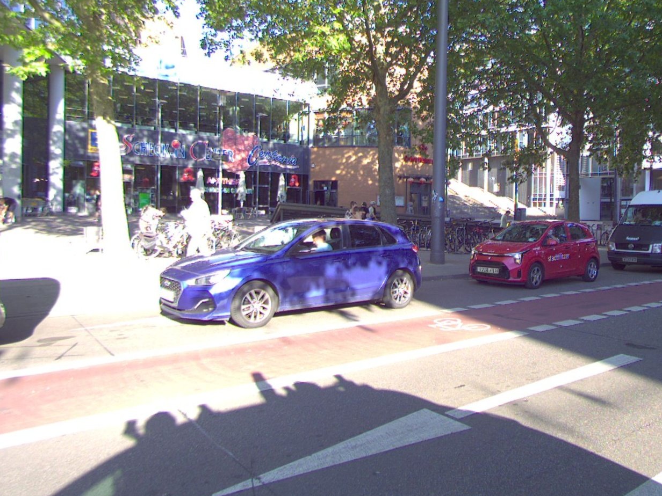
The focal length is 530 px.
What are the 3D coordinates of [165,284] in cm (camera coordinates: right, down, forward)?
(-229, 48, 778)

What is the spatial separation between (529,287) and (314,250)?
17.9ft

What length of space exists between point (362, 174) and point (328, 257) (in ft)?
122

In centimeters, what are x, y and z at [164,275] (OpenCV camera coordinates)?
(-233, 36, 785)

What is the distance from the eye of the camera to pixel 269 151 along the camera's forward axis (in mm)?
44715

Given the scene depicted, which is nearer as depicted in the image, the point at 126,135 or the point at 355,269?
the point at 355,269

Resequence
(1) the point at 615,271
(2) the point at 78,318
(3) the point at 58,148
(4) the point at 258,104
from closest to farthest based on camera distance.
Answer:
1. (2) the point at 78,318
2. (1) the point at 615,271
3. (3) the point at 58,148
4. (4) the point at 258,104

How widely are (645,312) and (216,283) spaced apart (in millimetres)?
6624

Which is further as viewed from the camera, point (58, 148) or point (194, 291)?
point (58, 148)

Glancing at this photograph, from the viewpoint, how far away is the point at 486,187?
76707 mm

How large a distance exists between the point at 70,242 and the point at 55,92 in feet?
64.0

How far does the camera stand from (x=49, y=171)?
35.9 m

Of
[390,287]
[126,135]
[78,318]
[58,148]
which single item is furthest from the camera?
[126,135]

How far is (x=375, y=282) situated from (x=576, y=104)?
18059 mm

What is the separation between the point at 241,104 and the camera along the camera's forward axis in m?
49.4

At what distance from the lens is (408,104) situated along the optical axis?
58.9 feet

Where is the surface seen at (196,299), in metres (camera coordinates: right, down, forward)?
(-1.72, 0.64, 7.22)

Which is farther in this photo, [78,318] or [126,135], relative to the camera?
[126,135]

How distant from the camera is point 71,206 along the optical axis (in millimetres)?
37603

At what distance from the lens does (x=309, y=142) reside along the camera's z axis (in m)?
46.6

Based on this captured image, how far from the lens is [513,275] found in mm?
11051

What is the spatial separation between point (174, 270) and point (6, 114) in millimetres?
26068

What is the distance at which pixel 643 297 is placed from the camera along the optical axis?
31.8 feet
